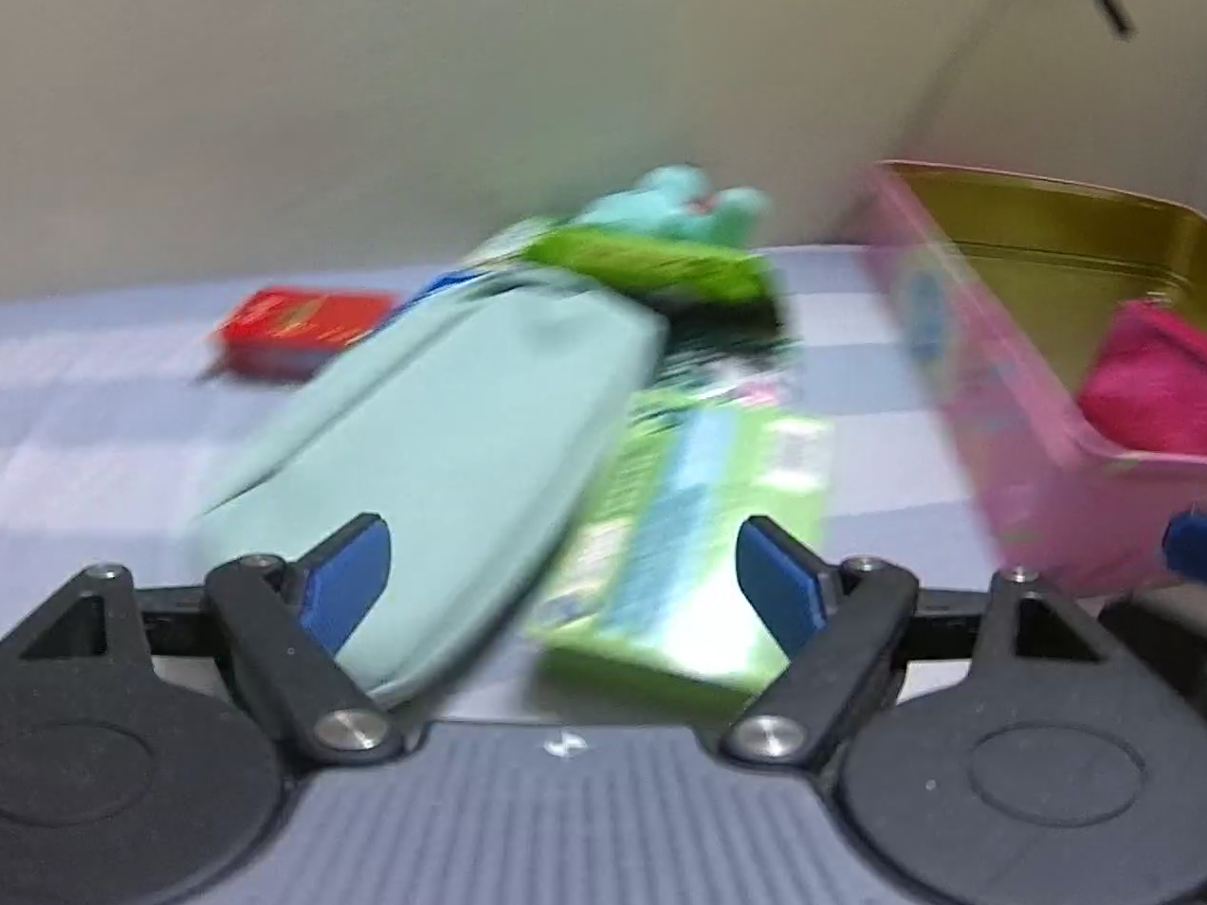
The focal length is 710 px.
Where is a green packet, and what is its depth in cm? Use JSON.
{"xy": [637, 606], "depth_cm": 19.2}
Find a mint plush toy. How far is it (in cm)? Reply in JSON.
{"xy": [674, 204], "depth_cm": 38.1}
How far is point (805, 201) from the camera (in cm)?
45.3
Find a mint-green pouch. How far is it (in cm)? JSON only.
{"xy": [469, 422], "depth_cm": 26.5}
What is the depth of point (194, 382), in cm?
33.6
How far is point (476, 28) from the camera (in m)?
0.38
